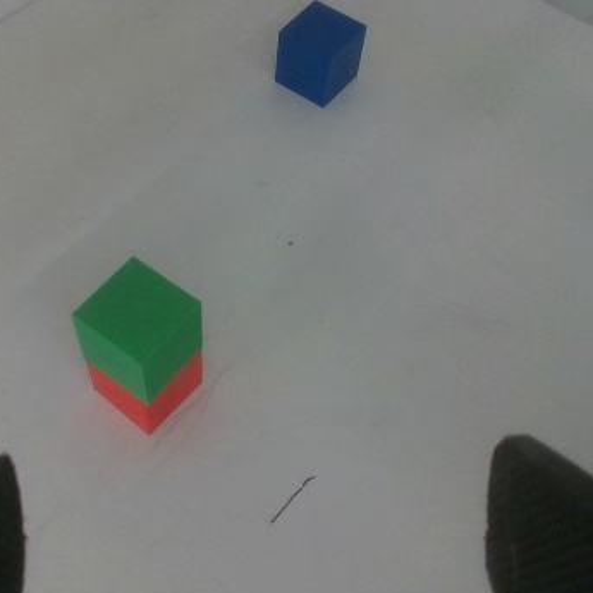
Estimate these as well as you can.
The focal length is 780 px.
Centering the tool tip on the green cube @ (138,318) calls for a sideways translation of six centimetres left.
The axial distance from the jaws to the green cube @ (138,318) is twenty-nine centimetres.
